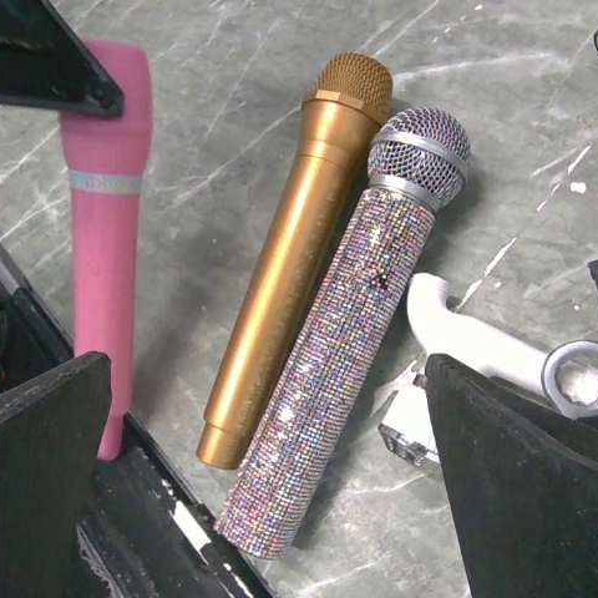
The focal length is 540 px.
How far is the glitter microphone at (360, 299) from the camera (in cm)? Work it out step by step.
Real size ≈ 22.7 cm
Endpoints: (256, 556), (438, 111)
Size in pixels = √((438 − 256)² + (556 − 111)²) = 481 px
Depth = focal length × real size / size in pixels = 540 × 22.7 / 481 = 25.5 cm
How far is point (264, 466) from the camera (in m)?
0.26
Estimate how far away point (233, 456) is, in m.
0.28
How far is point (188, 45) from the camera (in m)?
0.41
